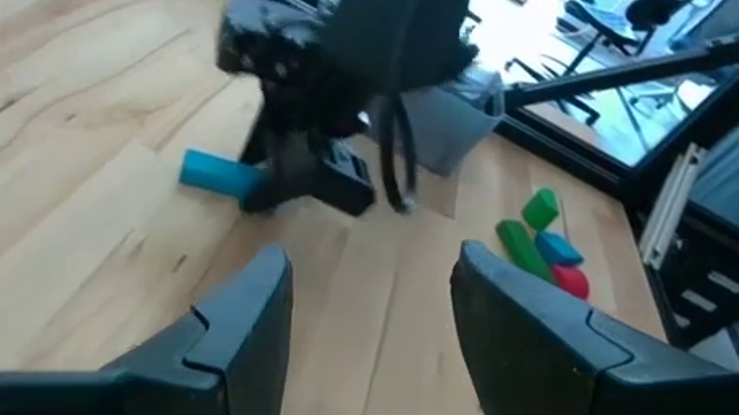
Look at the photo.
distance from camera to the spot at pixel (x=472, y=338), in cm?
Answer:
9.5 cm
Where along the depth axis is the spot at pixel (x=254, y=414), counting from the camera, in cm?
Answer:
7.3 cm
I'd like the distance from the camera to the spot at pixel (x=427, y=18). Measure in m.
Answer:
0.235 m
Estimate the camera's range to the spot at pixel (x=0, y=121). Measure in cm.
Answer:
31.9 cm
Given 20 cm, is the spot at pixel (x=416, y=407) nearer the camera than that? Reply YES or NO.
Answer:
NO
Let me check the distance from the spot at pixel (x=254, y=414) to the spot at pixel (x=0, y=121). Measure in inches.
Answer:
13.6 in
